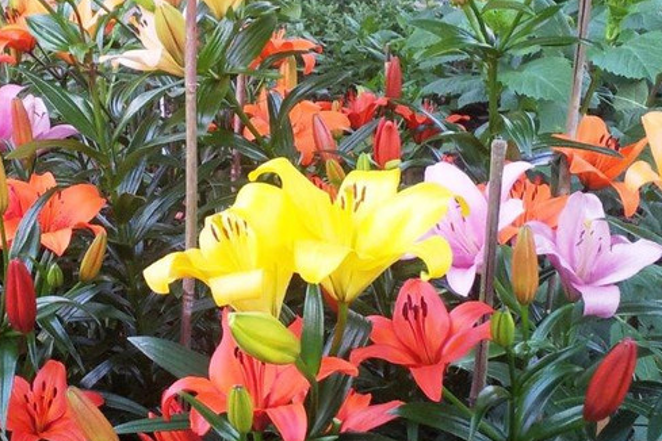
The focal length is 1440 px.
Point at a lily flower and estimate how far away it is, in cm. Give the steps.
Location: (358, 226)
Opposite edges: (255, 196), (447, 245)
Apparent size = sqrt((447 - 255)^2 + (245 - 196)^2) = 198 px
True size ≈ 14.7 cm
Depth = focal length * true size / apparent size = 1440 * 14.7 / 198 = 106.9 cm
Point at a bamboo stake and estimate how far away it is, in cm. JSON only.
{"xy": [190, 150], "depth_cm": 125.2}
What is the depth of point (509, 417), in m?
1.161
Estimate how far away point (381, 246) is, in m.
1.062
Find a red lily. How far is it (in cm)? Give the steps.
Location: (425, 334)
Opposite edges: (351, 355), (490, 313)
Apparent size = sqrt((490 - 351)^2 + (355 - 313)^2) = 145 px
True size ≈ 11.5 cm
Depth = focal length * true size / apparent size = 1440 * 11.5 / 145 = 114.2 cm
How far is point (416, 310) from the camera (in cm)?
115.0
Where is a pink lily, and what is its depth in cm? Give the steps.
Location: (592, 253)
Opposite edges: (558, 218), (618, 309)
Apparent size = sqrt((618 - 558)^2 + (309 - 218)^2) = 109 px
True size ≈ 9.3 cm
Depth = focal length * true size / apparent size = 1440 * 9.3 / 109 = 122.9 cm
